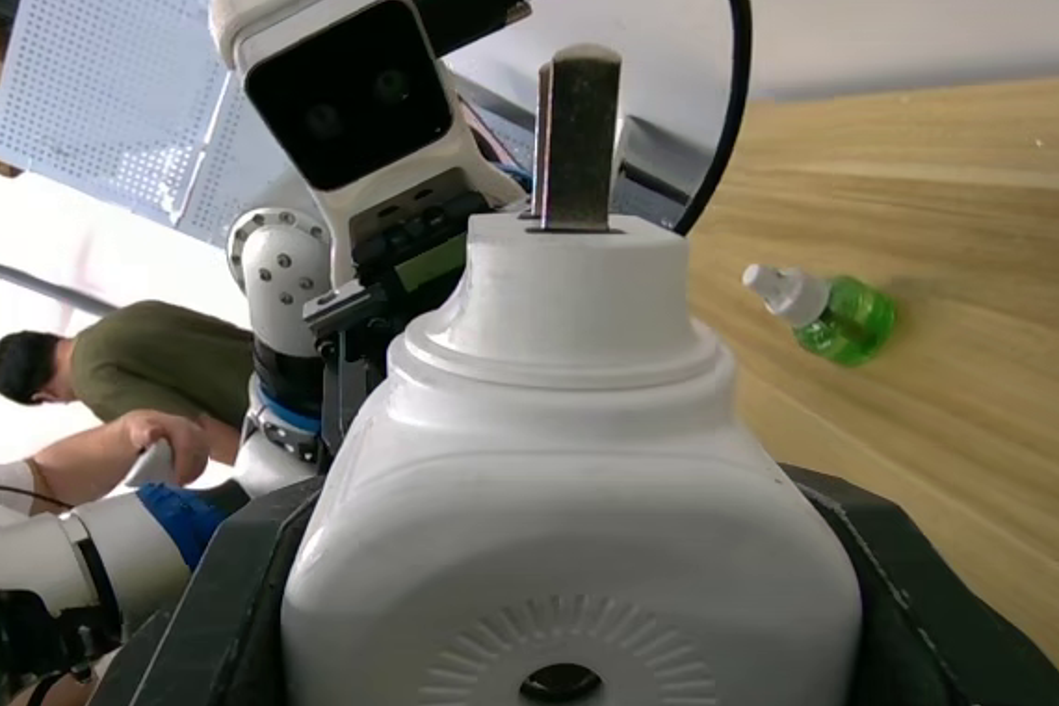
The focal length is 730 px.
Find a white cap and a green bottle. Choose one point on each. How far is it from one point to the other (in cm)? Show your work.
White cap: pixel (794, 294), depth ≈ 36.7 cm
Green bottle: pixel (842, 318), depth ≈ 37.9 cm
Difference across the image ≈ 3.3 cm
Depth difference = 37.9 - 36.7 = 1.2 cm
Total distance = √(difference across the image² + depth difference²) = √(3.3² + 1.2²) = 3.5 cm
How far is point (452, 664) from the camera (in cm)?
6.7
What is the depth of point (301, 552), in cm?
6.9
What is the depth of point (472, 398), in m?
0.069
